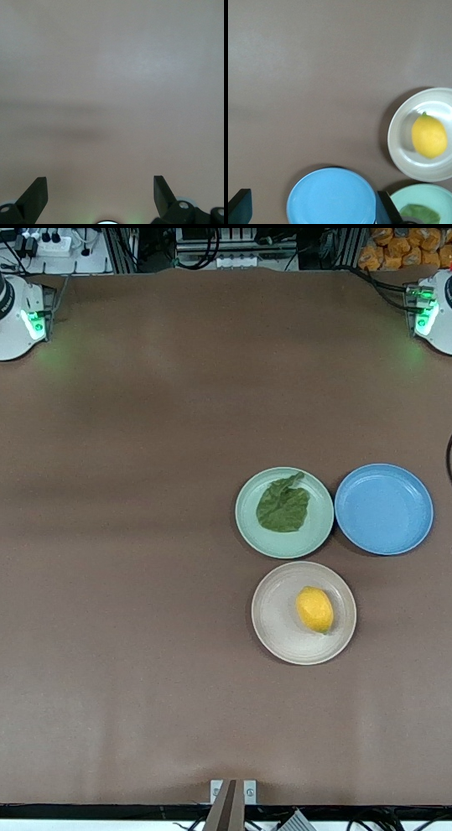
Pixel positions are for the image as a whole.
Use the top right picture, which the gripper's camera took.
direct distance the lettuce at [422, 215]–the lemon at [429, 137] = 21 centimetres
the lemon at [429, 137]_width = 7 centimetres
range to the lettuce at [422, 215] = 48 centimetres
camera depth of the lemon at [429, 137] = 40 centimetres
